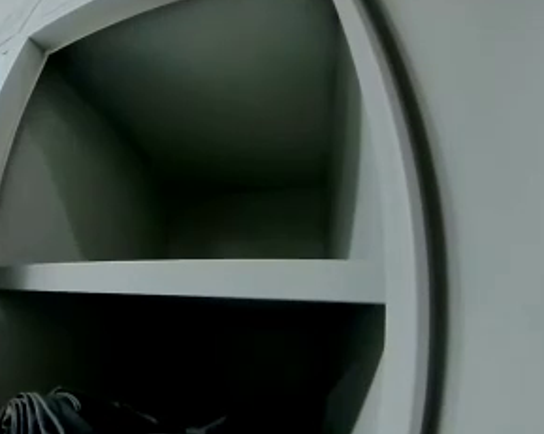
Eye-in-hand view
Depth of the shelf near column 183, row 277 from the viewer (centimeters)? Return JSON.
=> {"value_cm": 14.5}
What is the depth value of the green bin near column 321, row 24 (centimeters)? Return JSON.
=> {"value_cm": null}
